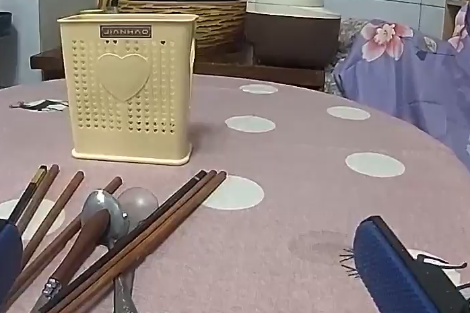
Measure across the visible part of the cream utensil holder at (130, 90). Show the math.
Actual size ≈ 13.1 cm
Edge pixels: (67, 85), (190, 90)
Apparent size = √((190 − 67)² + (90 − 85)²) = 123 px
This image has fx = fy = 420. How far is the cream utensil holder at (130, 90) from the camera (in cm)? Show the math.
Depth = focal length × actual size ÷ apparent size = 420 × 13.1 ÷ 123 = 44.7 cm
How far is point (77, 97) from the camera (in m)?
0.433
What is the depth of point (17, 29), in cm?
116.5
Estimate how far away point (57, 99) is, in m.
0.683
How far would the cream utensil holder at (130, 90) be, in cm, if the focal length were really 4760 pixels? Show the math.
Depth = focal length × actual size ÷ apparent size = 4760 × 13.1 ÷ 123 = 507.0 cm
